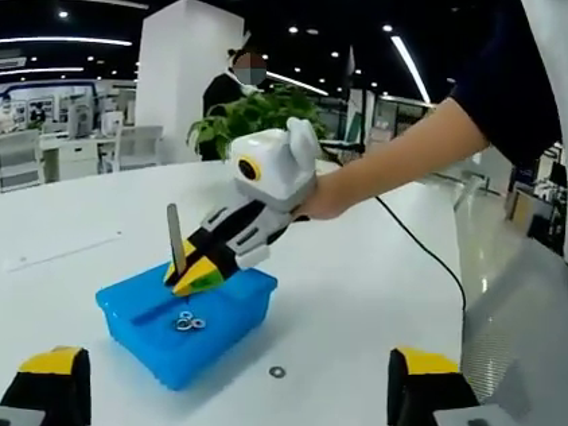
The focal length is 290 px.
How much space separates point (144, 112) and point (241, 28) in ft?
5.952

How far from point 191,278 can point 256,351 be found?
0.105 m

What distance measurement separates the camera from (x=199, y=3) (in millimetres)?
2758

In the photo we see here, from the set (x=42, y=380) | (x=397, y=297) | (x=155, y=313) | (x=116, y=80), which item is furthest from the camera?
(x=116, y=80)

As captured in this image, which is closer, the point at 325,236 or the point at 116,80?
the point at 325,236

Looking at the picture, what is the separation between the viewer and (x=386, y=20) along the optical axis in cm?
318.5

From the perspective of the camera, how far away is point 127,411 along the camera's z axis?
0.162 metres

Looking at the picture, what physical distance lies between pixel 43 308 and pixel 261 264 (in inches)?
13.08

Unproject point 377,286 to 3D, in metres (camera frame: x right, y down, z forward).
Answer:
(0.153, 0.114, 0.428)

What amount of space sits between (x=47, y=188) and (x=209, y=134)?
586 millimetres

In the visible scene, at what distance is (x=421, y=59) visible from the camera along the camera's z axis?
408.8 centimetres

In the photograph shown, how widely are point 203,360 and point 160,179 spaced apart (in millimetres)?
825

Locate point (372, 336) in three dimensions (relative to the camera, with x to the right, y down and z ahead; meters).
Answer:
(0.112, 0.147, 0.313)

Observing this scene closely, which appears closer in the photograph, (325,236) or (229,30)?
(325,236)

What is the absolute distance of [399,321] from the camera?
0.344 m

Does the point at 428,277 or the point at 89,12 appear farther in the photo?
the point at 89,12

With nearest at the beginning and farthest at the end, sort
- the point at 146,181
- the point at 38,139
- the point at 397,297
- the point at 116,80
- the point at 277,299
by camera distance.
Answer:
the point at 277,299, the point at 397,297, the point at 146,181, the point at 38,139, the point at 116,80

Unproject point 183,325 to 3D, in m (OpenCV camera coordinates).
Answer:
(-0.107, 0.124, 0.281)

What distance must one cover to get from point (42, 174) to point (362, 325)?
2600 mm

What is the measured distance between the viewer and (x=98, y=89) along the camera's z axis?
14.853ft

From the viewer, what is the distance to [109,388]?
0.178 metres

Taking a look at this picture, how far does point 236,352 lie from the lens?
0.860 feet

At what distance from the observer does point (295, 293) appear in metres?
0.387
